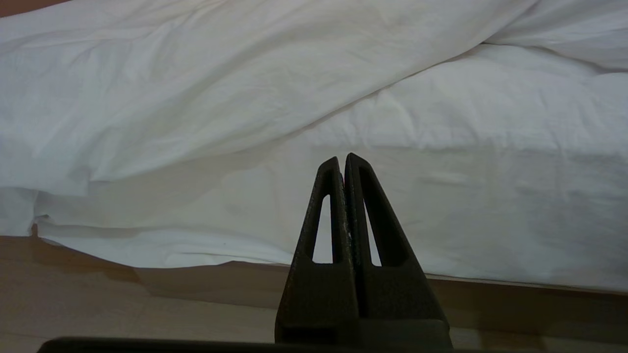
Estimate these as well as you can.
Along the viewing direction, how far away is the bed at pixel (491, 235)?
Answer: approximately 42.9 centimetres
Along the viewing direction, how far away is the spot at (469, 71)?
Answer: approximately 43.0 centimetres
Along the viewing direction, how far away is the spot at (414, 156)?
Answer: approximately 39.6 centimetres
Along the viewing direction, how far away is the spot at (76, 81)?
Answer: approximately 37.1 centimetres
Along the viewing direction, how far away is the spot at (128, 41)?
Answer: approximately 39.0 centimetres
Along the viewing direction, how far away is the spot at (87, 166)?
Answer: approximately 37.0 centimetres
